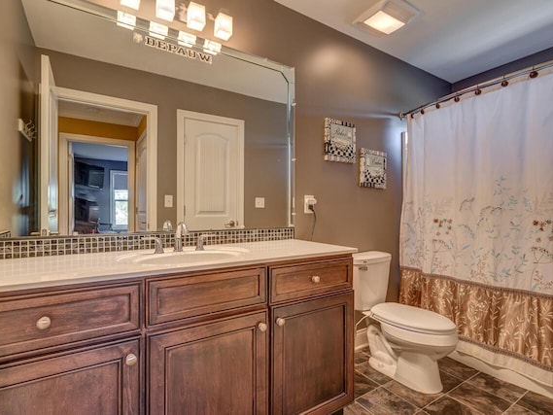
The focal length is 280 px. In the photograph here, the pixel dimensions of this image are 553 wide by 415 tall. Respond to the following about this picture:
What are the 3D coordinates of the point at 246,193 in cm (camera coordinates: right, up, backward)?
(-19, 9, -177)

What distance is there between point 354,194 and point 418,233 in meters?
0.69

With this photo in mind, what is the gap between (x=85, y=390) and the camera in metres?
0.85

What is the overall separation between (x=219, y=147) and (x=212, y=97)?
29 centimetres

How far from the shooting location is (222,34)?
163 centimetres

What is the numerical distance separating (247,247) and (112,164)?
80cm

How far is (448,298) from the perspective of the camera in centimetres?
215

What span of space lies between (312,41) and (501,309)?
2.26 meters

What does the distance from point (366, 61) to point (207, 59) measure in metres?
1.39

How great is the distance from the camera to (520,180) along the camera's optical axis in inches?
72.0

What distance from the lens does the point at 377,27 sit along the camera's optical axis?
6.55ft

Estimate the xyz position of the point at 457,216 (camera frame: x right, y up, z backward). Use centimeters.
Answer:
(137, -7, -212)

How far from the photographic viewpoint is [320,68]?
2054 mm

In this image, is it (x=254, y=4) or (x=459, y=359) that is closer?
(x=254, y=4)

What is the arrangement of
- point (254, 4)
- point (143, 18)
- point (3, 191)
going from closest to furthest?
point (3, 191) < point (143, 18) < point (254, 4)

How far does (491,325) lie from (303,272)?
1.56 metres

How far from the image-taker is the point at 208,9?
1609 millimetres

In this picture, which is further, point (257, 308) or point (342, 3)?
point (342, 3)

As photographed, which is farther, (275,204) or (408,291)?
(408,291)

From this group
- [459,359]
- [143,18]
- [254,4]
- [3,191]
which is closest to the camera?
[3,191]

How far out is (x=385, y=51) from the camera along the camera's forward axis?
7.87ft

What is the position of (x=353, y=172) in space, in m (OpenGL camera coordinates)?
(0.61, 0.28, -2.23)

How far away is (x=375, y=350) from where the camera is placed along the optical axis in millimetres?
2078
